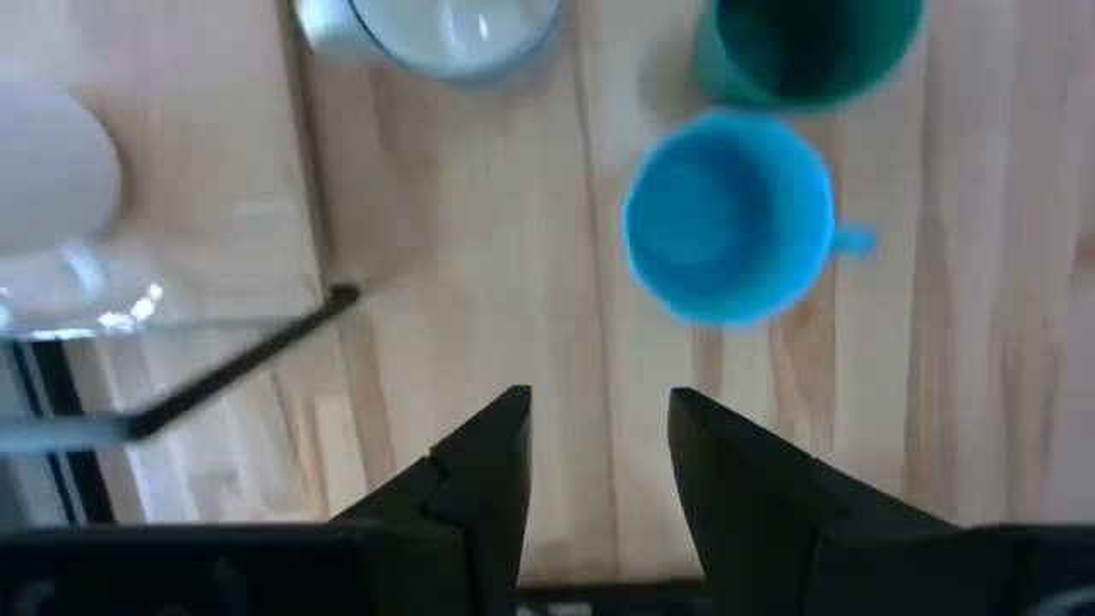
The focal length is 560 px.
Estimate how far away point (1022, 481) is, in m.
0.35
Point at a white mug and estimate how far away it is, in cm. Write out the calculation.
Pixel: (454, 40)
Edge pixels: (308, 40), (544, 40)
Size in pixels = 544 - 308 = 236 px
Real size ≈ 9.6 cm
Distance = focal length × real size / size in pixels = 560 × 9.6 / 236 = 22.8 cm
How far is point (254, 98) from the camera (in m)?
0.28
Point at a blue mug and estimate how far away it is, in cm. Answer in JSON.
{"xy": [731, 233], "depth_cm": 31.7}
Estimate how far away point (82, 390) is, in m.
0.36
